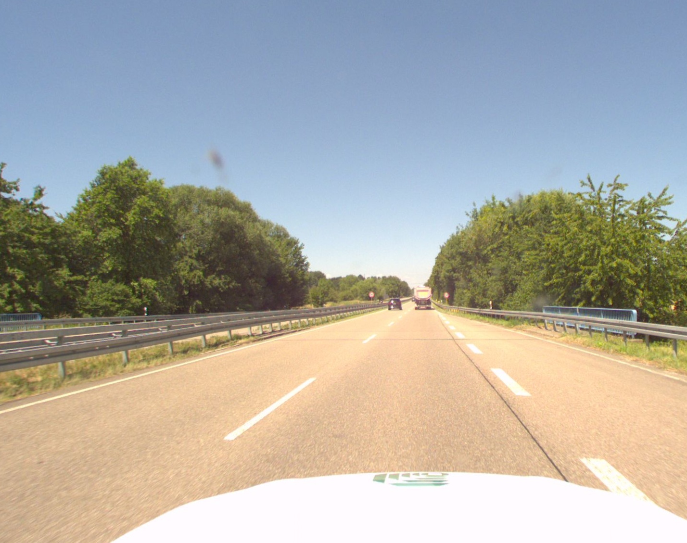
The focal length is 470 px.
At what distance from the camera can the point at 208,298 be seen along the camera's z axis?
54.7 metres

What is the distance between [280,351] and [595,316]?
496 inches

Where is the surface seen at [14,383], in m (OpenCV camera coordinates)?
(-6.04, 2.09, 9.54)

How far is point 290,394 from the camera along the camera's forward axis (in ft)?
25.6

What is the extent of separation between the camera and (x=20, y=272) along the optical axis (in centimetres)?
3237

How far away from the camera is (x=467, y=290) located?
48.9 metres

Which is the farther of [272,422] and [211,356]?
[211,356]

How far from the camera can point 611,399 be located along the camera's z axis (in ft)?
21.6

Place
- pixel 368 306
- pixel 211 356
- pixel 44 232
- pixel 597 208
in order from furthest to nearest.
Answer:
1. pixel 368 306
2. pixel 44 232
3. pixel 597 208
4. pixel 211 356

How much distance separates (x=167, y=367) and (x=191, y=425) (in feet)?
20.4

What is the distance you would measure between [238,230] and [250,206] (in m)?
4.50

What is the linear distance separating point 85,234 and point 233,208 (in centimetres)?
2443

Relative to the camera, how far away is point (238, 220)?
5791cm

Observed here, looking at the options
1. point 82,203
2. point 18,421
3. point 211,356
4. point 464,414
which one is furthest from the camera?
point 82,203

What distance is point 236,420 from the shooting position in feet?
20.3

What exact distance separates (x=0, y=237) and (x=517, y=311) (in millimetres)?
31989

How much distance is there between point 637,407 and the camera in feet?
20.0

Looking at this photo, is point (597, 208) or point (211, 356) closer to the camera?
point (211, 356)

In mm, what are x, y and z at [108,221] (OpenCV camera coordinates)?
(-17592, -3647, 38641)

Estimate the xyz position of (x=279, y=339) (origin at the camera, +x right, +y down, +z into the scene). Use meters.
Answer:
(-2.49, 2.81, 19.63)

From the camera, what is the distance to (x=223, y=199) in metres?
58.5

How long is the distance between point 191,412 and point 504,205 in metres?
35.4

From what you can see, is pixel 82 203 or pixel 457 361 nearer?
pixel 457 361
